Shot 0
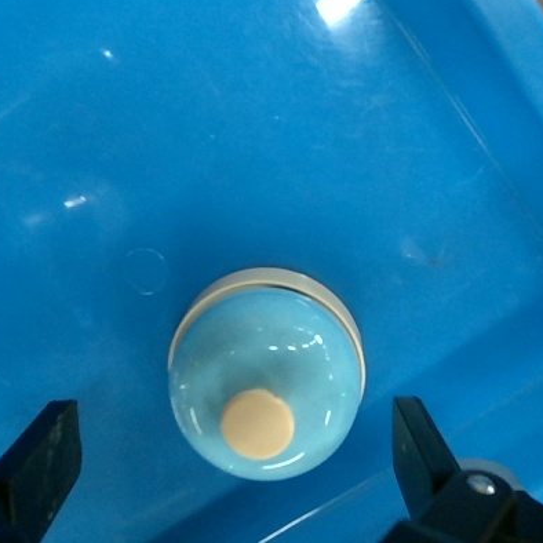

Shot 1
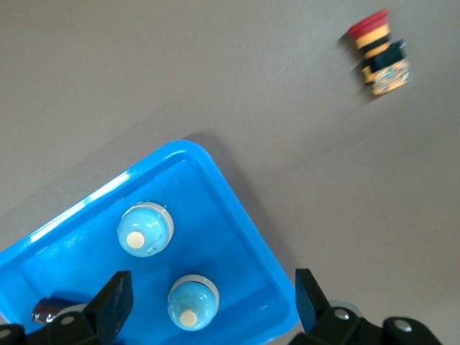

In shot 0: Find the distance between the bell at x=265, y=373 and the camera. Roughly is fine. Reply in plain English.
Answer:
The estimated depth of the bell at x=265, y=373 from the camera is 5 inches.
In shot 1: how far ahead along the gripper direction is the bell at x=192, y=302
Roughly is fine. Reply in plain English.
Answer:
The bell at x=192, y=302 lies ahead of the gripper tips, along the gripper axis, by 6 inches.
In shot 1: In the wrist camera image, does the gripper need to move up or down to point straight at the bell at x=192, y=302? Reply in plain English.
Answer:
From the wrist cam's viewpoint, getting the tool on the bell at x=192, y=302 means going down.
